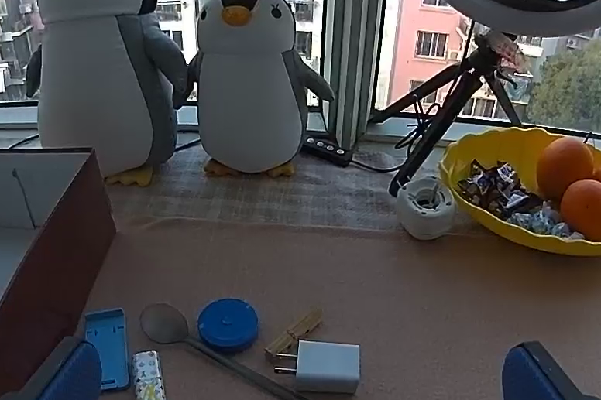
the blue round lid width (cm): 4.9
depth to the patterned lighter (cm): 33.2
